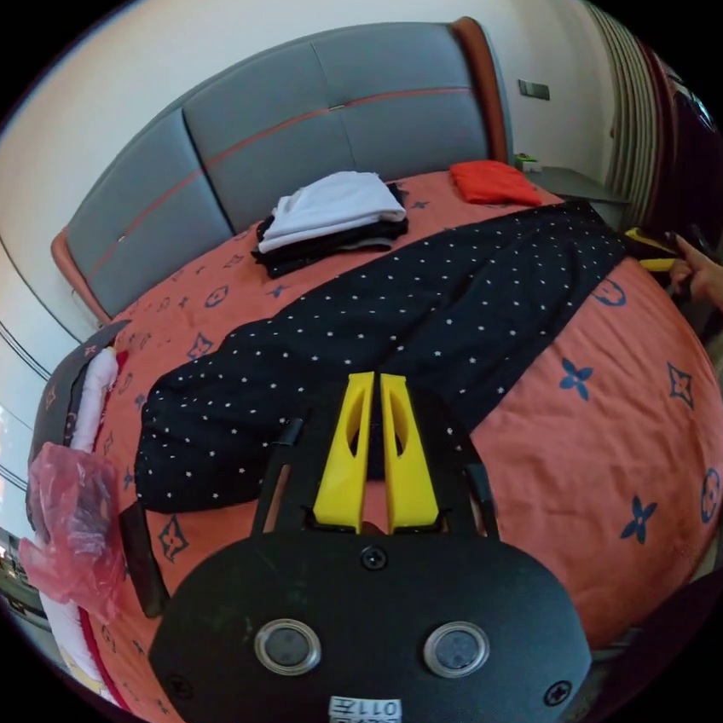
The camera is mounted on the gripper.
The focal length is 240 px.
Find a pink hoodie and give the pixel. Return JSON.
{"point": null}

how far point (556,265) from the black polka dot pants at (396,316)
[cm] Return JSON.
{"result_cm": 24.3}

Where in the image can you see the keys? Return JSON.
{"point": null}

